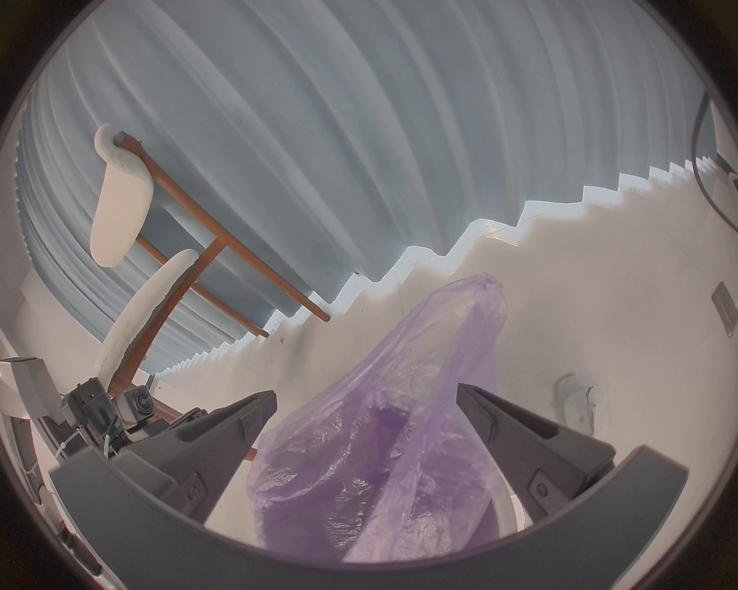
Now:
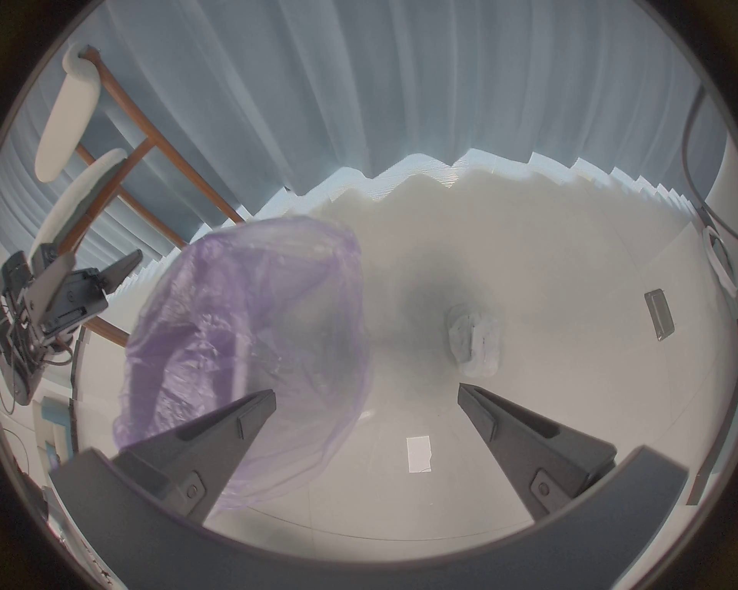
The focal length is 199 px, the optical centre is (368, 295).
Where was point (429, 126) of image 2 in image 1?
[487, 191]
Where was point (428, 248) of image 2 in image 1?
[521, 320]
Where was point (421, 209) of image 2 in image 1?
[501, 278]
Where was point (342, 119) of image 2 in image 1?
[406, 202]
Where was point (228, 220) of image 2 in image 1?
[302, 308]
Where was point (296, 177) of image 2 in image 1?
[370, 264]
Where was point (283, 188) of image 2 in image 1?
[353, 273]
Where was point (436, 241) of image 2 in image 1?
[526, 311]
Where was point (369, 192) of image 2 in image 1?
[442, 268]
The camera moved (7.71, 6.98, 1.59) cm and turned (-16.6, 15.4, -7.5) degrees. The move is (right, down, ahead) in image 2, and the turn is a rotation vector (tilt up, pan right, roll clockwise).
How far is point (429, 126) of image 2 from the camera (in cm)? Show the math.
Same point in image 1: (487, 191)
Lens distortion: too large to triangulate
Estimated depth ≈ 39.5 cm
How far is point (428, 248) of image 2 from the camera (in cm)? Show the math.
Same point in image 1: (521, 320)
Lens distortion: too large to triangulate
Estimated depth ≈ 38.8 cm
